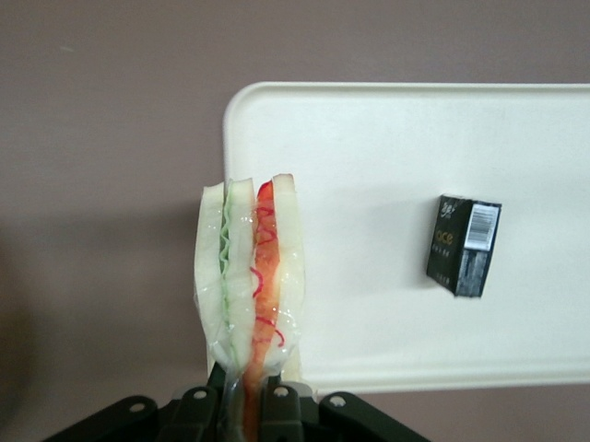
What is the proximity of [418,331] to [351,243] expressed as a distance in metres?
0.104

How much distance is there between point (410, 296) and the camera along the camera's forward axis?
1.040 feet

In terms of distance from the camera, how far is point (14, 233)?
294mm

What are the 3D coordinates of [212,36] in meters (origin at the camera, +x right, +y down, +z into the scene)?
(-0.067, -0.150, 0.281)

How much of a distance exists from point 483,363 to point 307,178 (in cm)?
23.7

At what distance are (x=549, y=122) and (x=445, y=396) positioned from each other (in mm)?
262

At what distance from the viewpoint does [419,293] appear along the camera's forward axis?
0.317 metres

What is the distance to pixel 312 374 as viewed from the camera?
0.323 meters

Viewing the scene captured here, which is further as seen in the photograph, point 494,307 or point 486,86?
point 494,307

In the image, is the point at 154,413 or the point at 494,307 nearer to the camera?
the point at 154,413

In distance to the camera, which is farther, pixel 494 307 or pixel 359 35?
pixel 494 307

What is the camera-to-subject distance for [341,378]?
325 millimetres

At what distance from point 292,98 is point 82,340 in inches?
10.81

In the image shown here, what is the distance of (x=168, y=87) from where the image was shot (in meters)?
0.284

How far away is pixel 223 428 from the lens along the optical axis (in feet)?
0.386

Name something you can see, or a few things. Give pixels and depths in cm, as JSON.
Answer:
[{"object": "sandwich", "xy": [250, 275], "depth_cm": 13.9}]

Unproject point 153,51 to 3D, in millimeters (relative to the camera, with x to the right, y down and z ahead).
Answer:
(-114, -138, 280)

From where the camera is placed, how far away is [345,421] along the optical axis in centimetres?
9.9
